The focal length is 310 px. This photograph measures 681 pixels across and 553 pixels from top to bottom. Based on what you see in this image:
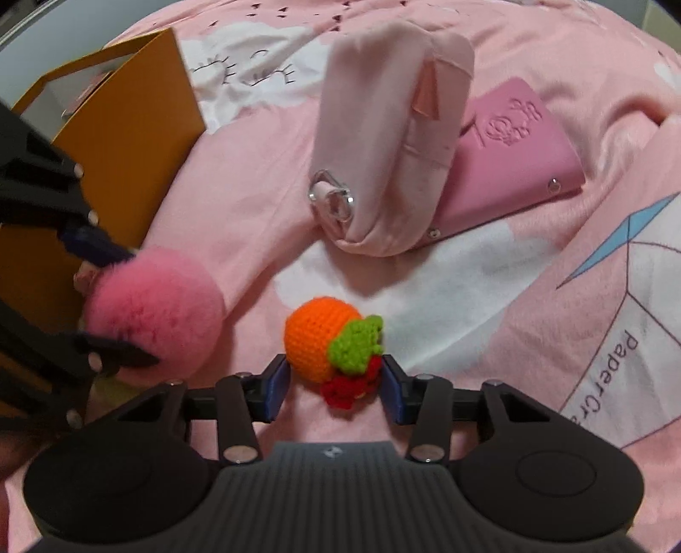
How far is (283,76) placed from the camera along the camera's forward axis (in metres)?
0.262

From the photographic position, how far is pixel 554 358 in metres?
0.091

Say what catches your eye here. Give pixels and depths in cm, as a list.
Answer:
- orange knitted fruit [324,343]: 13.1 cm
- pale pouch [392,141]: 11.7 cm

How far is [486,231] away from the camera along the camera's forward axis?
5.57 inches

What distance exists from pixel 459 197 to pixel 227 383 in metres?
0.132

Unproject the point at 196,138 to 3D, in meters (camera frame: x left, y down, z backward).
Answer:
(0.128, -0.137, -0.253)

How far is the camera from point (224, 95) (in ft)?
0.892

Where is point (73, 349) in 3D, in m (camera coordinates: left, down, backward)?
(0.097, 0.024, -0.088)

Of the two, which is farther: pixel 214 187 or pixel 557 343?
pixel 214 187

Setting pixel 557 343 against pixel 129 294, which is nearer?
pixel 557 343

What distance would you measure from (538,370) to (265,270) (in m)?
0.160

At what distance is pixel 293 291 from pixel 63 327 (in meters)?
0.154

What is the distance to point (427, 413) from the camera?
7.5 cm

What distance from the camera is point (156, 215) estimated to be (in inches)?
8.65

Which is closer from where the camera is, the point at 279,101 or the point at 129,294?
the point at 129,294

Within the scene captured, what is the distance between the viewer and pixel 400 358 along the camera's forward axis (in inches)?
6.10

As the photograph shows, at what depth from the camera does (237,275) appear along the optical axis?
0.609 ft

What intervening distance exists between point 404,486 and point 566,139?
0.531ft
